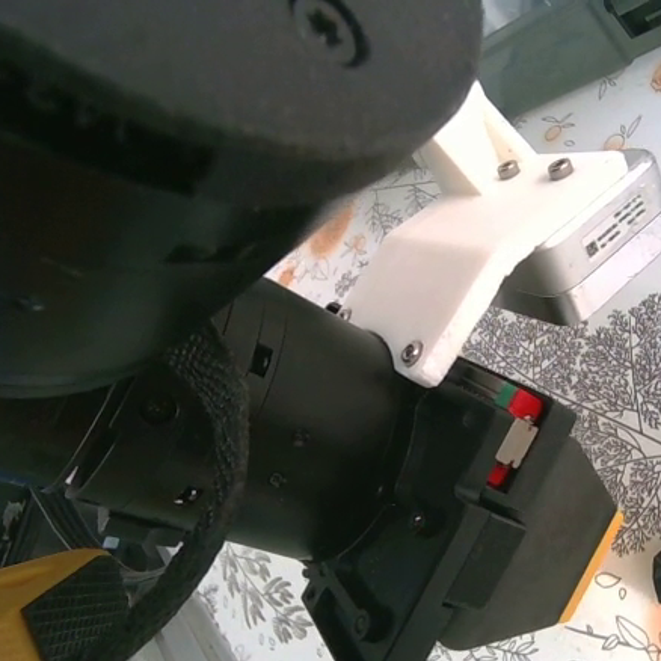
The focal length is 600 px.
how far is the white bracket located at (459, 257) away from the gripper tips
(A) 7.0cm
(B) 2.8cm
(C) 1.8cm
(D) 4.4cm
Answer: A
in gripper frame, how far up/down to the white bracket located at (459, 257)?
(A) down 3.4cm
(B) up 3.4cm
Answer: B
